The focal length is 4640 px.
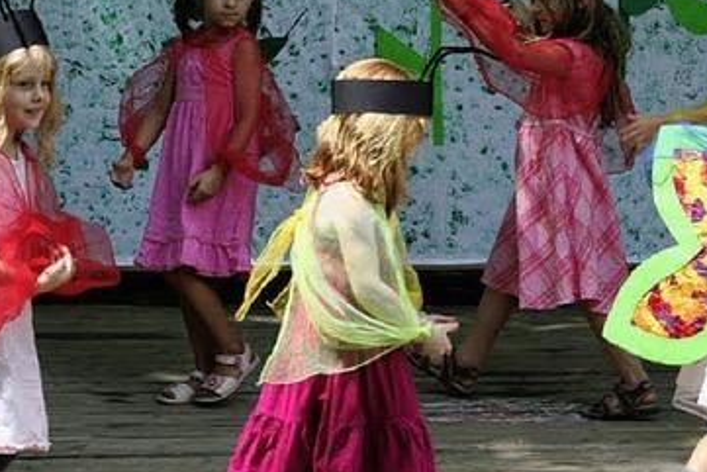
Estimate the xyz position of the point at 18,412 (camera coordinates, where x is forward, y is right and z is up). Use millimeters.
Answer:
(11260, -812, -427)

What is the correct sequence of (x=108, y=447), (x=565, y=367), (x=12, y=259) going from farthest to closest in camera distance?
(x=565, y=367) > (x=108, y=447) > (x=12, y=259)

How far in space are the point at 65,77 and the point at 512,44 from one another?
365 cm

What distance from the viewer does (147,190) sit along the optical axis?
1794 cm

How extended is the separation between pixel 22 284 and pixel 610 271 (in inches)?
177

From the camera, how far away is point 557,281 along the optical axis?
15.3 metres

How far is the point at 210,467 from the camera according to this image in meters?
13.8

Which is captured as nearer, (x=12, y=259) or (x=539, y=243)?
(x=12, y=259)

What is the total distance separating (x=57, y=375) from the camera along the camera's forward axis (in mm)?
16362

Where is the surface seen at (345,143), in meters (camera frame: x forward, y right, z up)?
(10.99, -0.02, 0.22)

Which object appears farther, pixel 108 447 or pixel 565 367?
pixel 565 367

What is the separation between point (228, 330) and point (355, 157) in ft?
14.8

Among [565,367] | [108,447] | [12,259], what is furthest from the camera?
[565,367]

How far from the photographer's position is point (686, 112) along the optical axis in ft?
44.1

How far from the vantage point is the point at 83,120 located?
58.4 feet

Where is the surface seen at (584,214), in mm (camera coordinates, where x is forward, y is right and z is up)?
(15319, 764, 71)

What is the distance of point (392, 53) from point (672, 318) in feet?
22.4

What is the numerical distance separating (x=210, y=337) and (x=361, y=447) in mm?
4533

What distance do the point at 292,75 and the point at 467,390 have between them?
8.24 ft

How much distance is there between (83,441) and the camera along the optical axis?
567 inches

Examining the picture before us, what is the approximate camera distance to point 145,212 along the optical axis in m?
17.9

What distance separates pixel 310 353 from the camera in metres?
11.0

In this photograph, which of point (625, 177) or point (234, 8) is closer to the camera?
point (234, 8)
